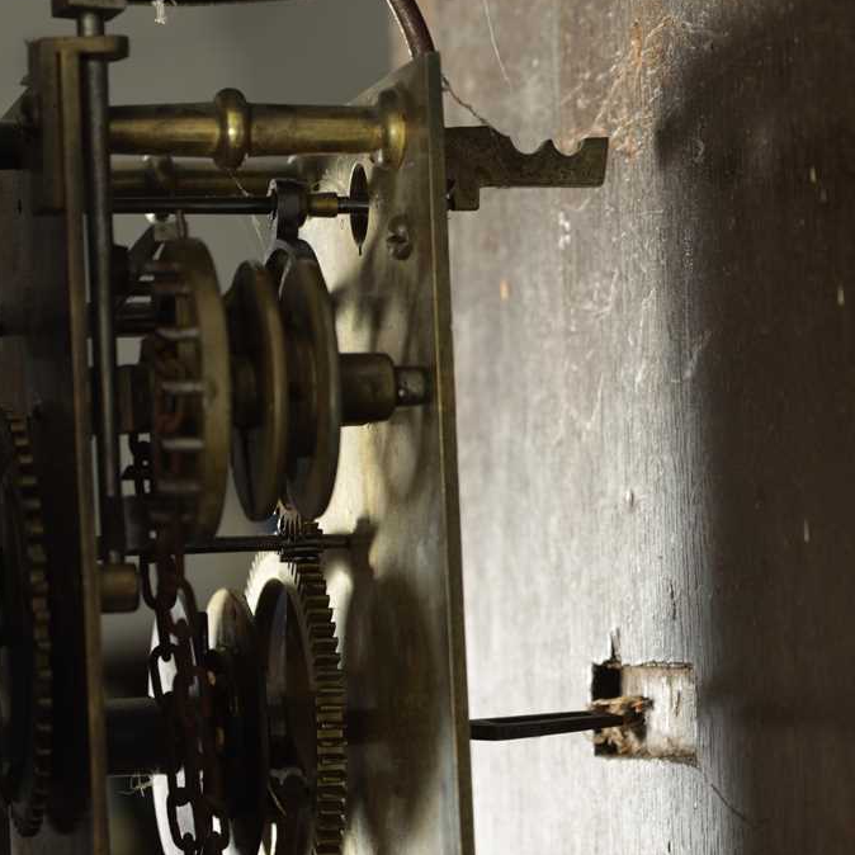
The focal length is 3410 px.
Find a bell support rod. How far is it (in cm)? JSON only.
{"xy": [100, 287], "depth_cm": 51.4}
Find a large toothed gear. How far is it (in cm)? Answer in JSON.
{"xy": [17, 617], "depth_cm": 54.1}
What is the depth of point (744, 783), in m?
0.565
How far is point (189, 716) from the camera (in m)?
0.550
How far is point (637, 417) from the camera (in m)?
0.618
